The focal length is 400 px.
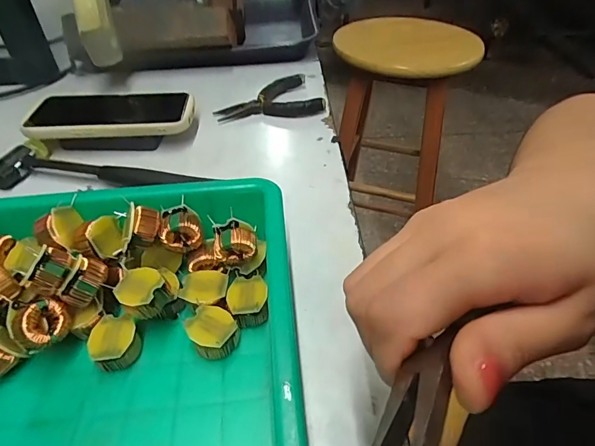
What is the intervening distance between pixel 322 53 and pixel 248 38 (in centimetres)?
158.0

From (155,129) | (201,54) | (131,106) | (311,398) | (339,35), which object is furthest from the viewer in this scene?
(339,35)

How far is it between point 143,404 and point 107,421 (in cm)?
1.9

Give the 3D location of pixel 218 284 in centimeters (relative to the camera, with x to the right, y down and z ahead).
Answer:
(-5.2, 4.0, 26.2)

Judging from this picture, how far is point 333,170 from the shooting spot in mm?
392

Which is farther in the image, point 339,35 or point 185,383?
point 339,35

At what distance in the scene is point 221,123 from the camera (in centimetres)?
46.4

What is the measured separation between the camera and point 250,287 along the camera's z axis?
0.846 ft

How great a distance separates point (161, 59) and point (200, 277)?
43.1 cm

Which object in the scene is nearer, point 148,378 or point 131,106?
point 148,378

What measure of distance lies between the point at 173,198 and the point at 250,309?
0.094 m

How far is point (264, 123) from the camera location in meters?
0.468

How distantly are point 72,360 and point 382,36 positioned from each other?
2.772 ft

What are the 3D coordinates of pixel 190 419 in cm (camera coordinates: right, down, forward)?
(-5.9, 10.8, 22.0)

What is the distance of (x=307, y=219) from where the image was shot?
0.338 m

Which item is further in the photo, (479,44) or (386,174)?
(386,174)

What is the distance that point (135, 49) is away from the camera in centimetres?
56.2

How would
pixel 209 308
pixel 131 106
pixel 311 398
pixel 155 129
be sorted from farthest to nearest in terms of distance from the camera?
pixel 131 106, pixel 155 129, pixel 209 308, pixel 311 398

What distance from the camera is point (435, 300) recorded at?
0.409 feet

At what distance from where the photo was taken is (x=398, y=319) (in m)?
0.126

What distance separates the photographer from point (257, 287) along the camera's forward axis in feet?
0.841

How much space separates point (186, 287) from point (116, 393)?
71 mm

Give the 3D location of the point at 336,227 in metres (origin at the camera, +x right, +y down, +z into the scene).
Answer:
(0.032, 0.004, 0.330)
